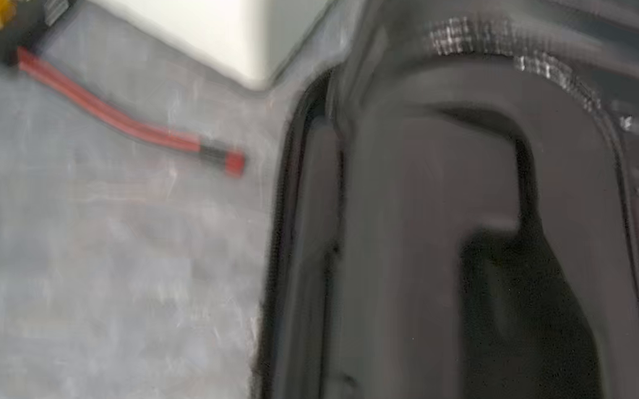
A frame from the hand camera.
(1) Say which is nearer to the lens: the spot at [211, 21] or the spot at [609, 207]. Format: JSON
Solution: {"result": "spot at [609, 207]"}
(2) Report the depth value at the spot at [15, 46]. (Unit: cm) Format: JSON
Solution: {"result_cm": 33}
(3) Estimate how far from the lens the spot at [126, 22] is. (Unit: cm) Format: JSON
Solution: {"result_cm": 36}
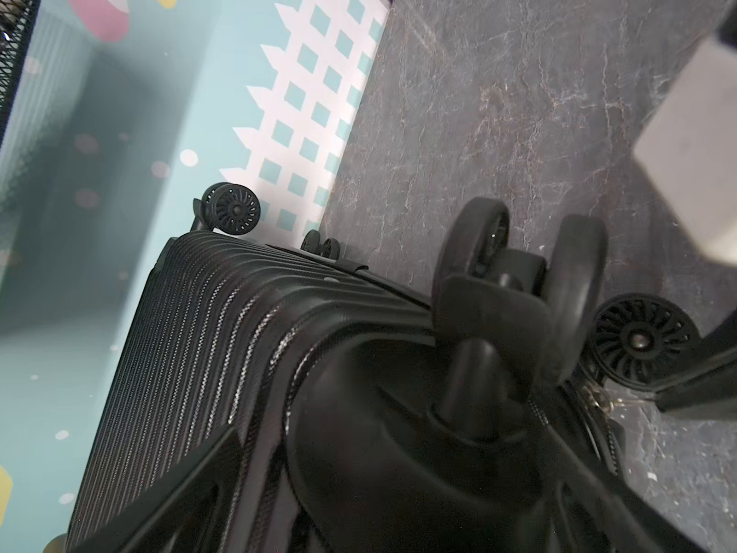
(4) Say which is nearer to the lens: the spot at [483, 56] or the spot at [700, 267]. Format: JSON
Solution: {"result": "spot at [700, 267]"}
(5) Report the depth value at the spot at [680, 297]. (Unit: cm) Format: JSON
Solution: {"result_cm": 19}
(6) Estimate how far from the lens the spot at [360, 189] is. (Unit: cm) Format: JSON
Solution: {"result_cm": 45}
